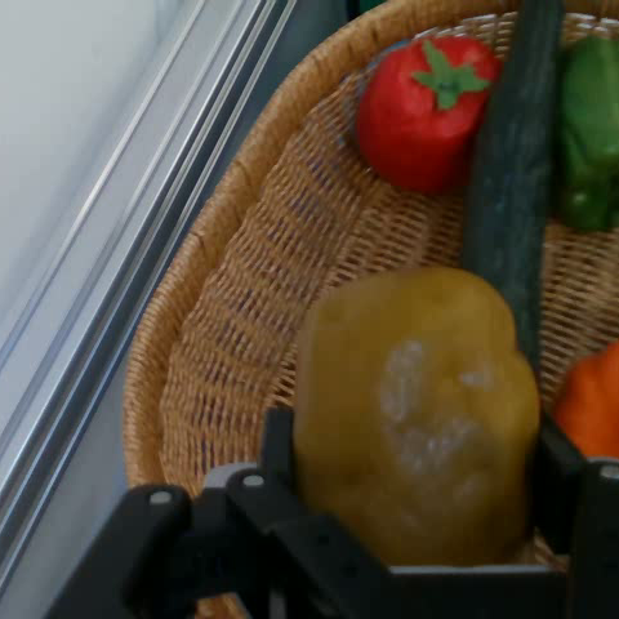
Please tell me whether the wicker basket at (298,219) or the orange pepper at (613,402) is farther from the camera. wicker basket
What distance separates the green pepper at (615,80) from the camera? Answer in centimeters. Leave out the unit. 35.5
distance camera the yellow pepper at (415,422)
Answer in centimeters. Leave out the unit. 15.0
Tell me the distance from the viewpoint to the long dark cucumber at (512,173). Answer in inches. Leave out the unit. 13.2
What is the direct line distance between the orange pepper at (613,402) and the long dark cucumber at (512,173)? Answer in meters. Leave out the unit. 0.104
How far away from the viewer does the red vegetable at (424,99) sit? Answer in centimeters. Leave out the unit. 37.4
